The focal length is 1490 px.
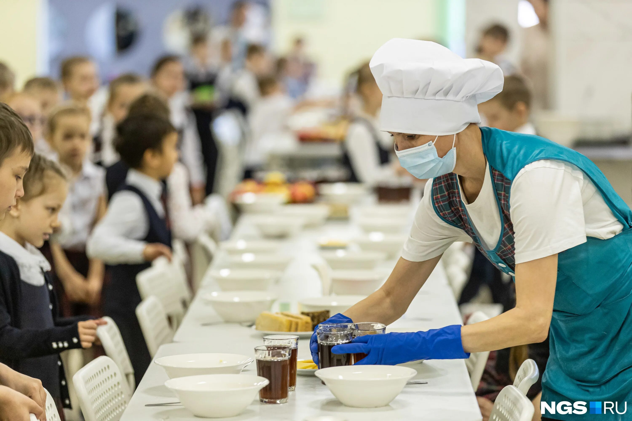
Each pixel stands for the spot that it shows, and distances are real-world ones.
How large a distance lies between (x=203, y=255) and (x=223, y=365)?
5.38 metres

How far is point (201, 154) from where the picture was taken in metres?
16.9

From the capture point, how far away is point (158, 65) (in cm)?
1332

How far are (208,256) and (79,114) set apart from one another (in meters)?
1.02

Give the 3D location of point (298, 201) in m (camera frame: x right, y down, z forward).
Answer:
(-0.11, -0.06, 9.17)

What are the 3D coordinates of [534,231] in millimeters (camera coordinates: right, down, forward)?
(471, 45, 3198)

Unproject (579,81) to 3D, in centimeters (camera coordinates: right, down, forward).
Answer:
(194, -95, 1095)

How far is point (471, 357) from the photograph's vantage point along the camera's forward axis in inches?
186

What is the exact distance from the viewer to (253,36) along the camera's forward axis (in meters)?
28.1

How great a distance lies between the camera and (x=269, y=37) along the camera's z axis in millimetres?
28965

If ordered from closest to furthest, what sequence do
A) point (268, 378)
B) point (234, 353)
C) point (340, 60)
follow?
point (268, 378) < point (234, 353) < point (340, 60)

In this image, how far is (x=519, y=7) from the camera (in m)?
12.6

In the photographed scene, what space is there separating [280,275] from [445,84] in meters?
2.45

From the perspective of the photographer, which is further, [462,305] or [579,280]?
[462,305]

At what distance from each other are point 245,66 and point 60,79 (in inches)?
310

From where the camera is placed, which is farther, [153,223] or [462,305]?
[462,305]

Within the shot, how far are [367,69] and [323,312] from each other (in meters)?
5.88

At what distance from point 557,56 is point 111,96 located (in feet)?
10.7

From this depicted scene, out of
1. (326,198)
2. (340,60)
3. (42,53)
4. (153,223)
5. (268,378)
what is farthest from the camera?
(340,60)

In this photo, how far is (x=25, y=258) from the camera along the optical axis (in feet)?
14.3

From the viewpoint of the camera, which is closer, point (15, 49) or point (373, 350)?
point (373, 350)

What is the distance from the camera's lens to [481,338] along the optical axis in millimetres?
3267

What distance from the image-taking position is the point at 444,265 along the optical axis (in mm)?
8079
